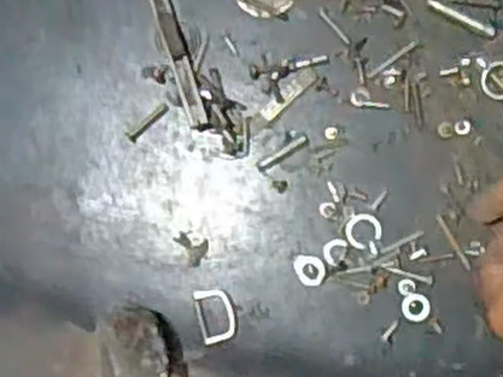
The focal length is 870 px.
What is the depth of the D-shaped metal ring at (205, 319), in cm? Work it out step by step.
Opposite edges: (209, 289), (221, 343)
True size ~ 3.3 cm
Size in the image = sqrt((221 - 209)**2 + (343 - 289)**2) = 55 px
Depth = focal length * true size / size in the image = 870 * 3.3 / 55 = 52.2 cm
